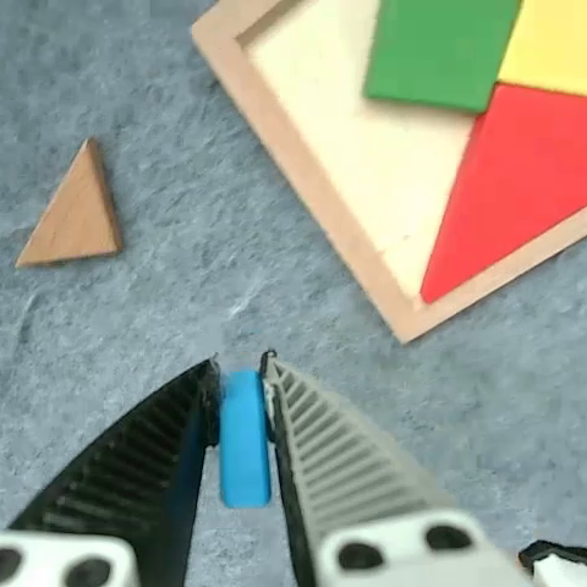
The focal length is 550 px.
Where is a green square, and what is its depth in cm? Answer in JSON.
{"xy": [443, 50], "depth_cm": 15.0}
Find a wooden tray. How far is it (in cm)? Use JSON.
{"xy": [300, 171], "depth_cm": 16.6}
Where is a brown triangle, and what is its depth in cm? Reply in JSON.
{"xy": [71, 220], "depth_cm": 17.2}
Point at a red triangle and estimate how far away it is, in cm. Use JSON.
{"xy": [536, 171], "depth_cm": 16.4}
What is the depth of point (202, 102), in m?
0.165
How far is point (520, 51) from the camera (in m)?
0.150
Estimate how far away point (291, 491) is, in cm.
9.3
